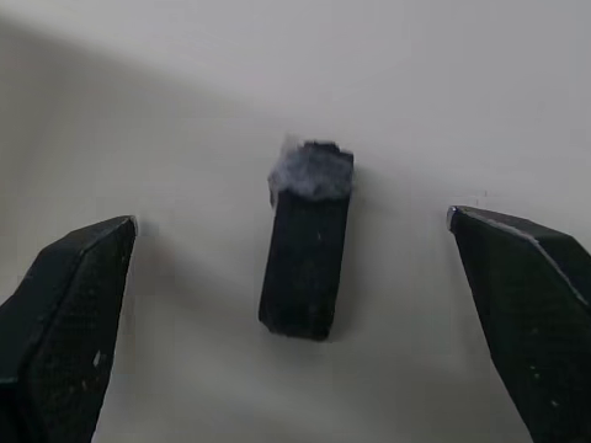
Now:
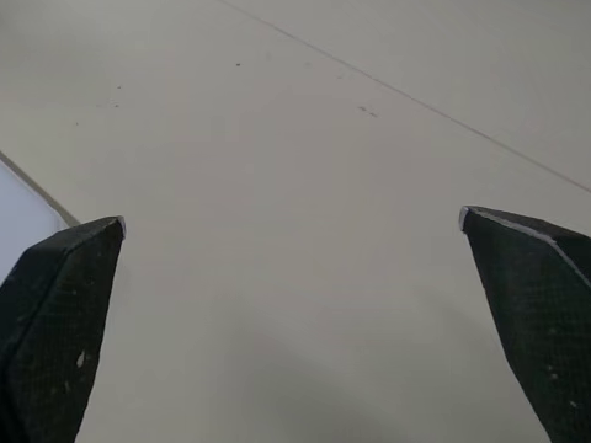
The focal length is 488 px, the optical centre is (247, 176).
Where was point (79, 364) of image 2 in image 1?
on the gripper
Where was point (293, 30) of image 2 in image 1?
out of view
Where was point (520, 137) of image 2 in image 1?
out of view
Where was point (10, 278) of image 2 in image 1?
on the gripper
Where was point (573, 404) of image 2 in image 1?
on the gripper
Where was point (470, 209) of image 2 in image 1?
on the gripper
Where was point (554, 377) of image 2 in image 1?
on the gripper
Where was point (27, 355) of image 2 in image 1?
on the gripper
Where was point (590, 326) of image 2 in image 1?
on the gripper
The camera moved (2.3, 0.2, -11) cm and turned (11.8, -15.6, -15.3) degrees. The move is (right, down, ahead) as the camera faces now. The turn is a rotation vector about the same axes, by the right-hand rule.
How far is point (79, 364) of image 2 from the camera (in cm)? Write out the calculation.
Same point in image 1: it moves with the camera, so can't triangulate
Estimated depth ≈ 7.5 cm
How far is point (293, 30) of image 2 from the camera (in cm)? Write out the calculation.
Same point in image 1: out of view, so can't triangulate
Estimated depth ≈ 30.9 cm
